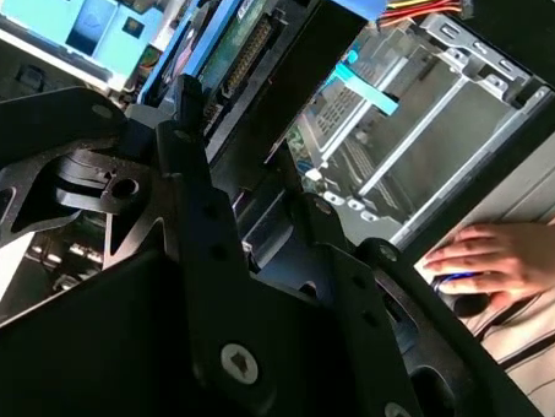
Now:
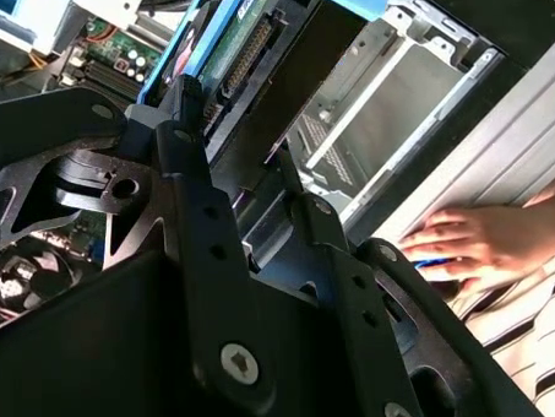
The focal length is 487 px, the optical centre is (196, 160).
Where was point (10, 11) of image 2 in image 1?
[90, 53]
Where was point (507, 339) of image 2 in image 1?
[529, 352]
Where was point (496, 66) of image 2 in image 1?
[549, 103]
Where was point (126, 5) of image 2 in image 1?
hidden
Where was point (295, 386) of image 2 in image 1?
on the gripper
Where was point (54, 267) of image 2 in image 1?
hidden
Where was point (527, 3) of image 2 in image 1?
out of view
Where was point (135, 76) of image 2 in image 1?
hidden
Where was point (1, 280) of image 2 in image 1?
hidden
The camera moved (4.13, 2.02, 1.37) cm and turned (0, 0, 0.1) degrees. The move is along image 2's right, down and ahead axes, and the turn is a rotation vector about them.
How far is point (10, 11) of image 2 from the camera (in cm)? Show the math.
In image 1: (90, 53)
Lens distortion: small
With the camera's turn undone = (90, 53) rotated by (0, 0, -0.1) degrees = (90, 53)
Shift in x = 90 − 10 = 80 px
Pixels from centre = 90 − 196 = -106 px
Depth = (focal length × move right − pixels from centre × move ahead) ÷ shift = (487 × 4.13 − (-106) × 1.37) ÷ 80 = (2011.31 − (-145.22)) ÷ 80 = 2156.53 ÷ 80 = 27.0 cm
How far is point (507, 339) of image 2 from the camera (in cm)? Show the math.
In image 1: (529, 352)
Lens distortion: small
With the camera's turn undone = (529, 352) rotated by (0, 0, -0.1) degrees = (529, 351)
Shift in x = 529 − 507 = 22 px
Pixels from centre = 529 − 196 = 333 px
Depth = (focal length × move right − pixels from centre × move ahead) ÷ shift = (487 × 4.13 − 333 × 1.37) ÷ 22 = (2011.31 − 456.21) ÷ 22 = 1555.1 ÷ 22 = 70.7 cm
